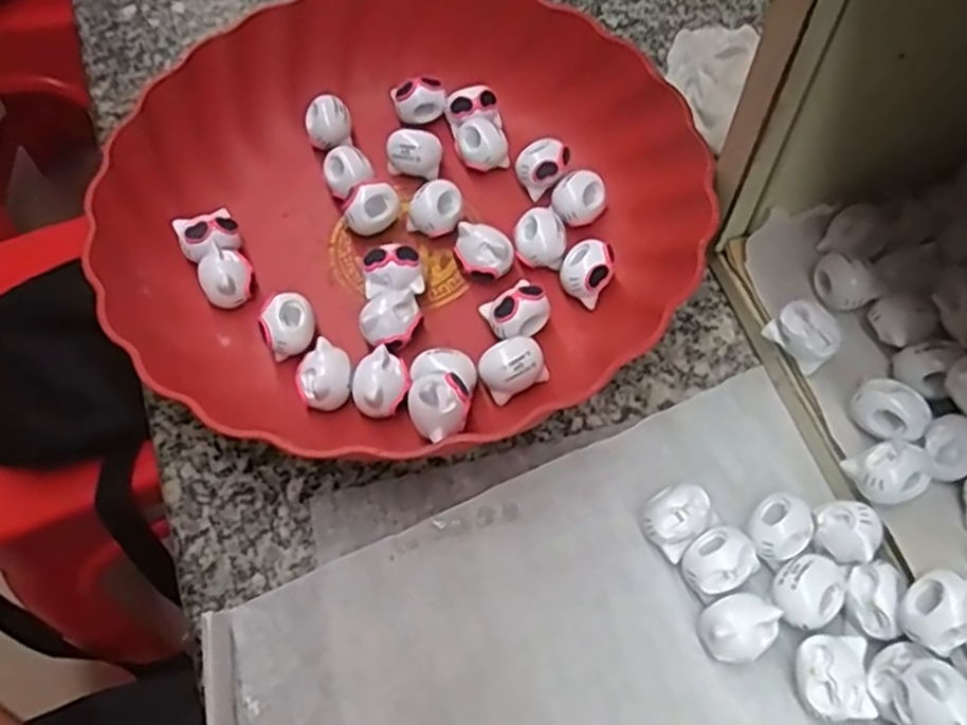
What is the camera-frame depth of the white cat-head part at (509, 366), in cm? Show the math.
Edge pixels: (482, 382), (541, 348)
True size across the view: about 2.7 cm
Size in pixels = sqrt((541 - 482)^2 + (382 - 348)^2) = 68 px
Focal length: about 780 px
Depth = focal length * true size / size in pixels = 780 * 2.7 / 68 = 31.0 cm
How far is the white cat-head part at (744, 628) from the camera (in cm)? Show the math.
Edge pixels: (696, 627), (779, 627)
True size across the view: about 2.8 cm
Size in pixels = 779 - 696 = 83 px
Depth = focal length * true size / size in pixels = 780 * 2.8 / 83 = 26.3 cm
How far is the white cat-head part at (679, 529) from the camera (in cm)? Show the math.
Edge pixels: (704, 489), (651, 543)
True size across the view: about 2.7 cm
Size in pixels = sqrt((704 - 651)^2 + (543 - 489)^2) = 76 px
Depth = focal length * true size / size in pixels = 780 * 2.7 / 76 = 27.7 cm
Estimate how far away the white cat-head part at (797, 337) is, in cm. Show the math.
Edge pixels: (781, 310), (831, 357)
True size across the view: about 2.7 cm
Size in pixels = sqrt((831 - 781)^2 + (357 - 310)^2) = 69 px
Depth = focal length * true size / size in pixels = 780 * 2.7 / 69 = 30.5 cm
